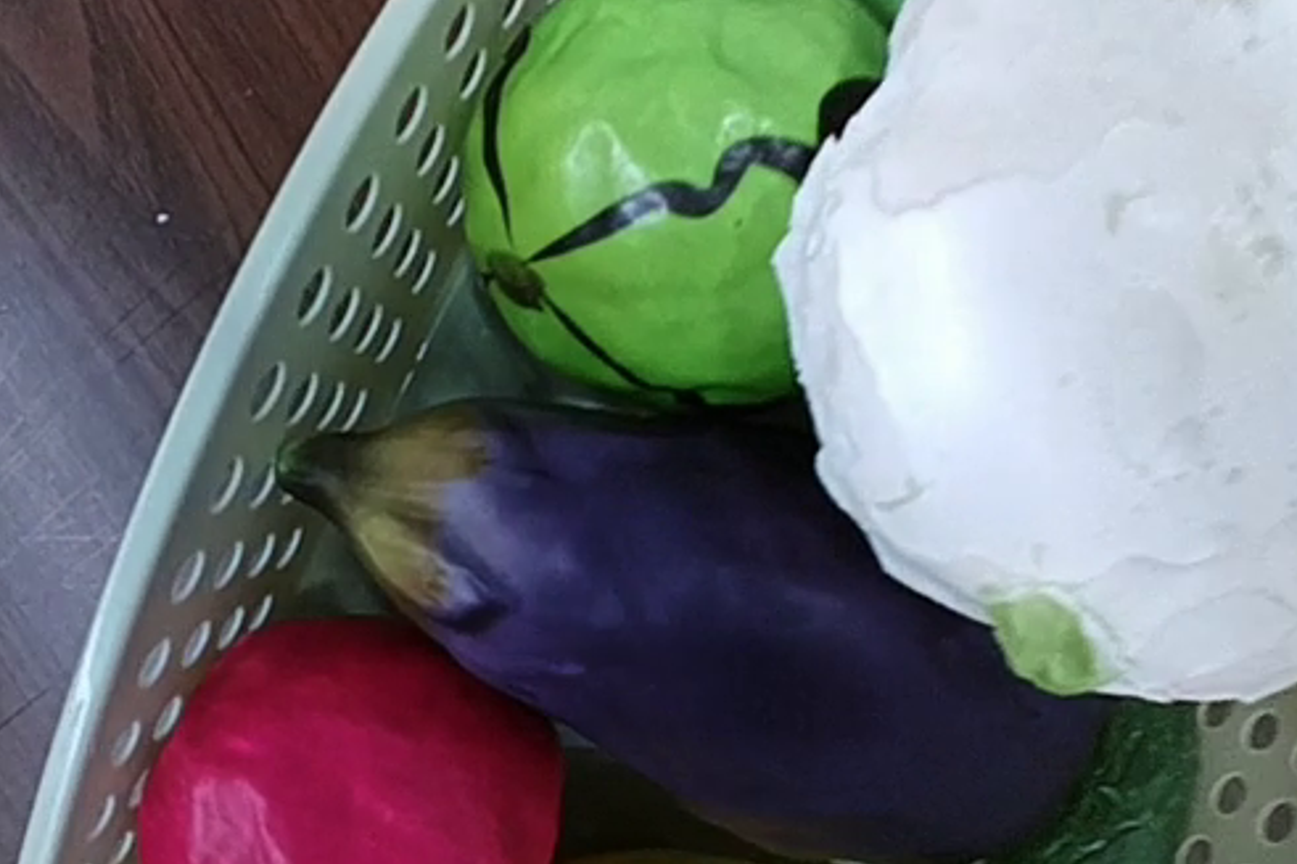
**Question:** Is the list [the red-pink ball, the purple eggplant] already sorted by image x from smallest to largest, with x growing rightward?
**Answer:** yes

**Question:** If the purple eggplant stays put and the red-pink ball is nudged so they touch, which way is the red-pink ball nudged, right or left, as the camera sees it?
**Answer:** right

